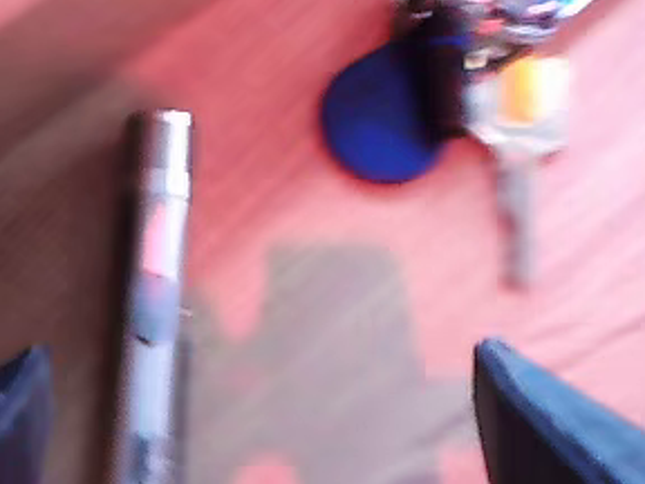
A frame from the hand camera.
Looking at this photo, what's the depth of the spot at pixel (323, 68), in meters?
0.246 meters
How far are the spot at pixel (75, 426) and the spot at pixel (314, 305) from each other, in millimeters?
59 millimeters
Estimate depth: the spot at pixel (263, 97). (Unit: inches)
9.5 inches
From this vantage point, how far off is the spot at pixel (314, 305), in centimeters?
23.4 centimeters
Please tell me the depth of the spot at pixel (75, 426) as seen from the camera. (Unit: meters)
0.219 meters
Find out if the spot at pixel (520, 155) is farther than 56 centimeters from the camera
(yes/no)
no
